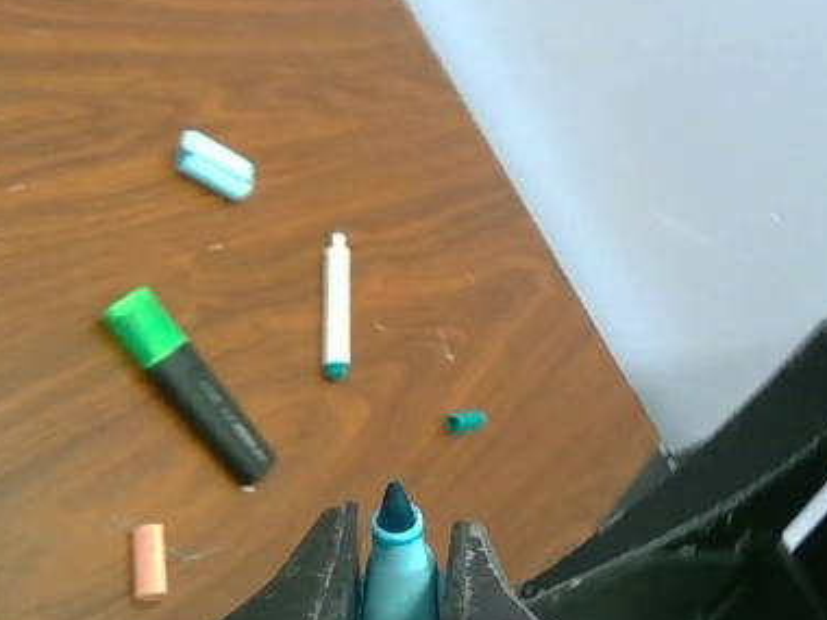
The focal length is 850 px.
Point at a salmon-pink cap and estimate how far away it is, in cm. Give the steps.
Pixel: (149, 560)
Opposite edges: (150, 525), (150, 601)
Size in pixels = 601 − 525 = 76 px
True size ≈ 3.2 cm
Distance = focal length × true size / size in pixels = 850 × 3.2 / 76 = 35.8 cm
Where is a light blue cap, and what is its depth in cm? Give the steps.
Pixel: (214, 166)
Opposite edges: (179, 146), (253, 188)
Size in pixels = √((253 − 179)² + (188 − 146)²) = 85 px
True size ≈ 4.6 cm
Distance = focal length × true size / size in pixels = 850 × 4.6 / 85 = 46.0 cm
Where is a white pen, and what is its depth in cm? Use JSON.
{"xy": [336, 305], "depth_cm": 50.7}
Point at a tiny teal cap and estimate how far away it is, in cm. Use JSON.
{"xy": [466, 423], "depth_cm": 55.3}
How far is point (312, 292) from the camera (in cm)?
50.5
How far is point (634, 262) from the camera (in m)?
0.803
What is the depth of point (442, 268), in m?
0.622
